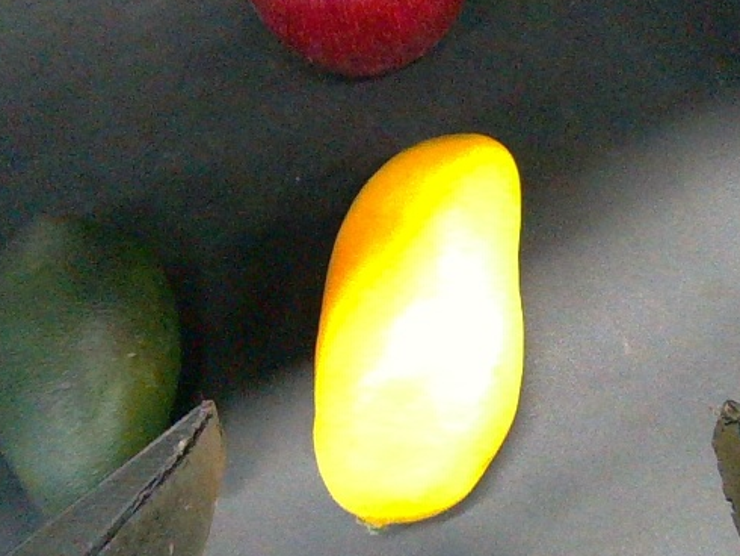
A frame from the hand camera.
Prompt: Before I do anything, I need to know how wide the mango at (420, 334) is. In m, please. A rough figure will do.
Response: That'd be about 0.06 meters.

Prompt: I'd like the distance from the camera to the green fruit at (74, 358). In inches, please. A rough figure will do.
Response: 7 inches.

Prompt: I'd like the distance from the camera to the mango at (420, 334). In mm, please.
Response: Looks like 156 millimeters.

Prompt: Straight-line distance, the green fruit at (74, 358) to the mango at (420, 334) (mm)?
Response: About 96 millimeters apart.

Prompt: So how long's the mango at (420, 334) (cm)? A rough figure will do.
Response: Approximately 11 centimeters.

